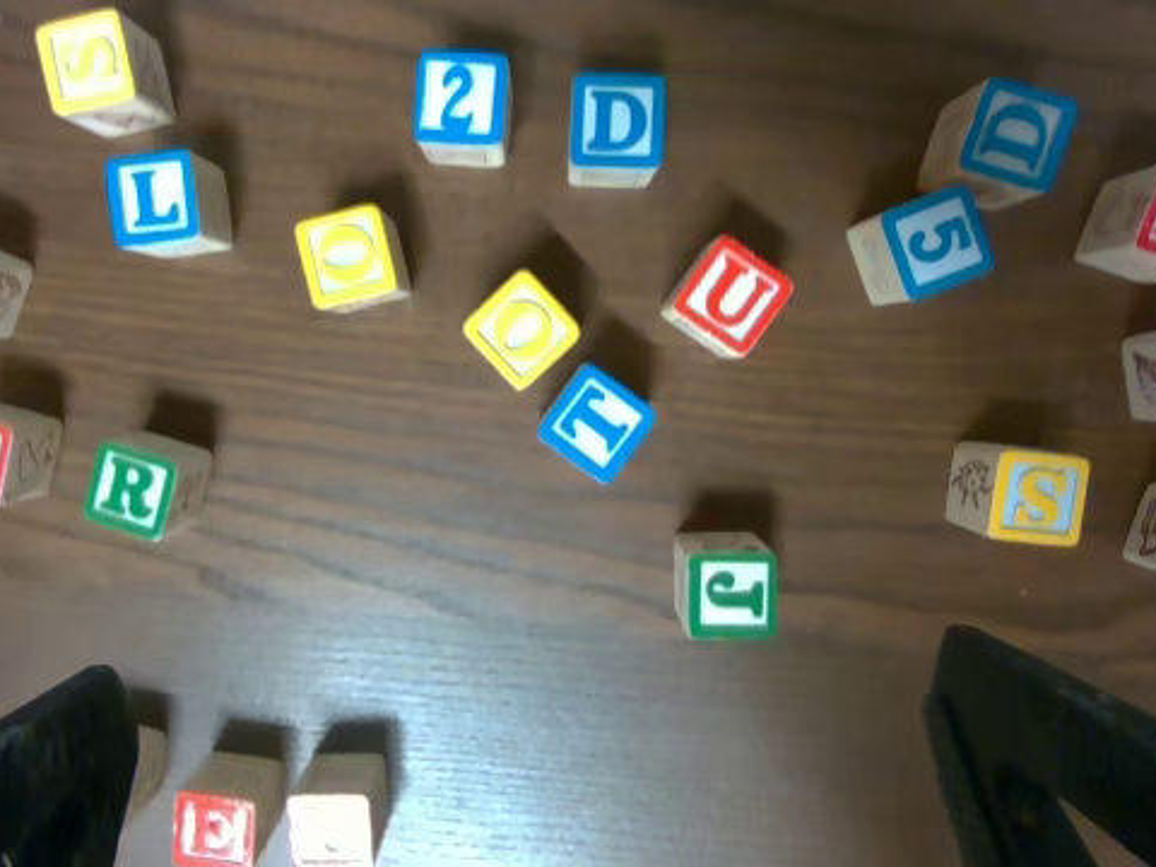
left or right: which way does the red-faced cube at (x=723, y=304) go to reach the green-faced cube at (x=145, y=497)? left
Is the red-faced cube at (x=723, y=304) too wide for a parallel gripper with a 7 centimetres stroke? Answer yes or no. no
Is the yellow cube at (x=521, y=328) narrow enough for a parallel gripper with a 6.2 centimetres stroke? Answer yes or no. yes
To get the green-faced cube at (x=145, y=497) onto the yellow cube at (x=521, y=328), is the required image direction down or up? up
The red-faced cube at (x=723, y=304) is fixed in place; which horizontal direction should the yellow cube at (x=521, y=328) be shifted to reach it? right
In this photo, would you say the red-faced cube at (x=723, y=304) is down or up from the green-faced cube at (x=145, y=497)? up
